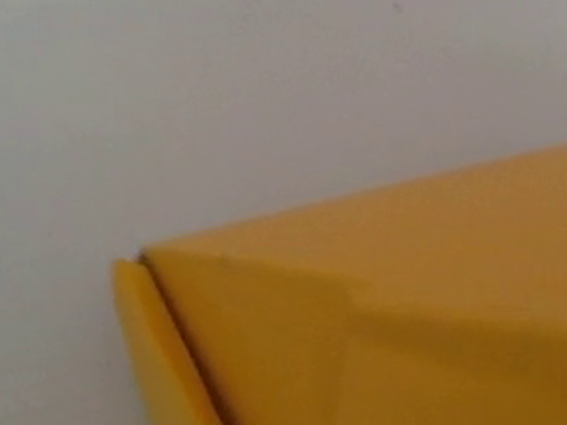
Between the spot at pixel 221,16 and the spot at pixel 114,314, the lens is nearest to the spot at pixel 114,314.
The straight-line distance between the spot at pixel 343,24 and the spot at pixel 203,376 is 133 mm.
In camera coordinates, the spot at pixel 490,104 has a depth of 237 mm.
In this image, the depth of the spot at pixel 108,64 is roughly 205 mm.
